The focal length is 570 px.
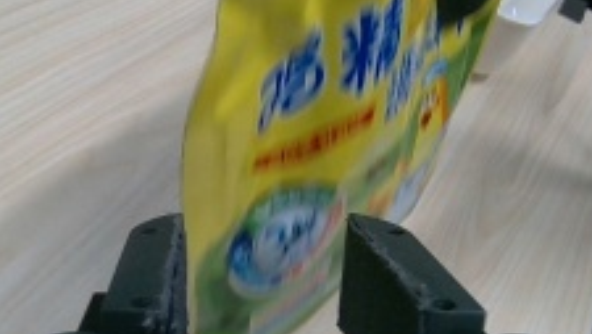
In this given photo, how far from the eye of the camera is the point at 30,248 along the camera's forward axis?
0.760 ft

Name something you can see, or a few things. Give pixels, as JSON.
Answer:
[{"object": "yellow pouch", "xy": [330, 119]}]

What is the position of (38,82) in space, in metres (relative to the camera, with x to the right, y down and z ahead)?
(-0.140, -0.046, 0.299)

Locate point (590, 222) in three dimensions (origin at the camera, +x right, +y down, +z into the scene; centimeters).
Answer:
(17.5, 3.5, 36.9)

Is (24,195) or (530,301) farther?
(530,301)

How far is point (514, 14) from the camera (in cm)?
41.9

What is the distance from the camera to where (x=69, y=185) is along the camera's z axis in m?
0.261

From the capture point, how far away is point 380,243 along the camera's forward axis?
0.095 metres

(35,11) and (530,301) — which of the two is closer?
(530,301)

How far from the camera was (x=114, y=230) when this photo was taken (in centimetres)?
25.2

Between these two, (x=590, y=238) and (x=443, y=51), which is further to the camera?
(x=590, y=238)

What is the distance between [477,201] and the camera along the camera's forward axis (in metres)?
0.347

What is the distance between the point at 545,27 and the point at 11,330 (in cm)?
49.5

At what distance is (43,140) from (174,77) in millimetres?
93

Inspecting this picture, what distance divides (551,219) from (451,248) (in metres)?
0.081

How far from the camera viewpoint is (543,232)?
0.348 meters

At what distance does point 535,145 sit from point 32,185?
31.9 centimetres

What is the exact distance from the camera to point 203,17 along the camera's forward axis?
1.274ft
